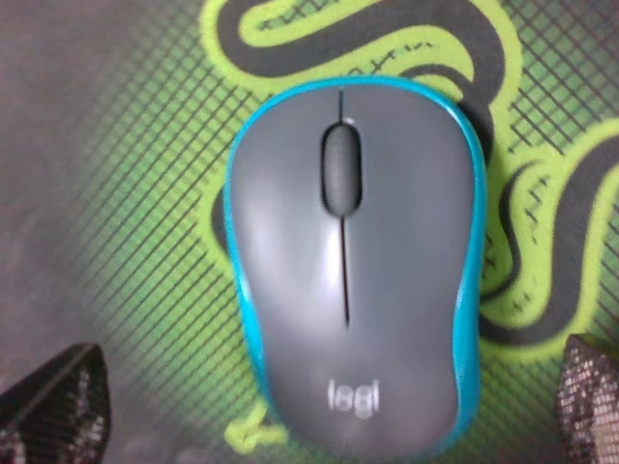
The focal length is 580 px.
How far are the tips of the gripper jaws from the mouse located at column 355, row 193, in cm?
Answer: approx 4.0 centimeters
